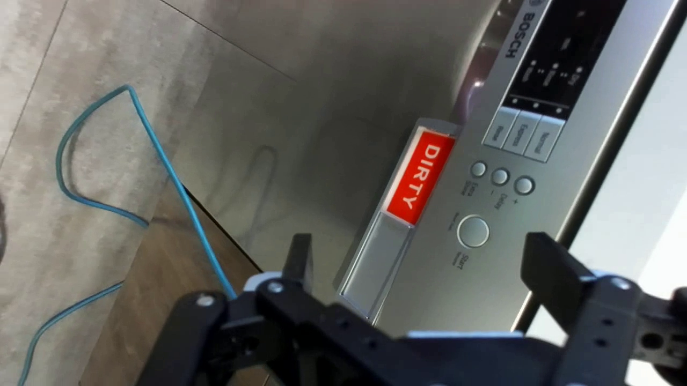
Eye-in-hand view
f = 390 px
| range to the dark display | 262 mm |
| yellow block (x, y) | Yellow block not found |
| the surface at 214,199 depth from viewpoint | 613 mm |
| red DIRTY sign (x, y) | 420,177 |
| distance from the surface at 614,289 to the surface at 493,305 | 152 mm |
